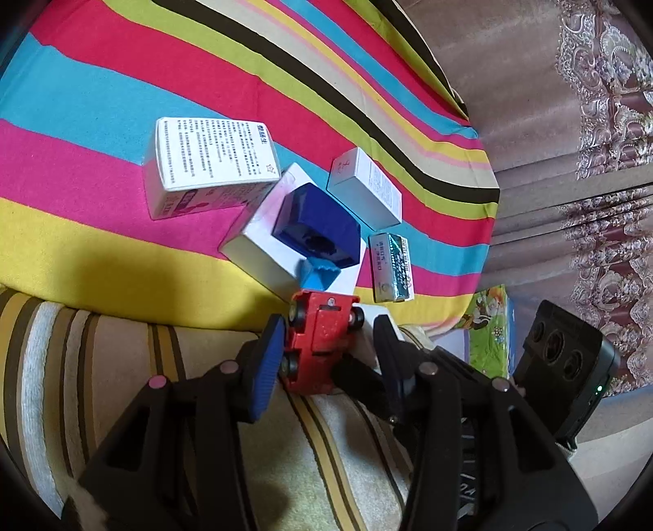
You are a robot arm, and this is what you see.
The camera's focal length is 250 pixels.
Please report the distance between the lens and the white medicine box at pixel (357, 181).
The depth is 21.2 centimetres.
Please report the distance between the lens and the dark blue block at pixel (314, 225).
The depth is 12.4 centimetres.
Please report the distance between the lens and the red toy car at pixel (323, 321).
The depth is 11.3 centimetres.
Wider than 2 centimetres? I mean the dark blue block at pixel (314, 225). (yes/no)
yes
Actual length of the dark blue block at pixel (314, 225), please.
Around 5.1 centimetres, longest side.
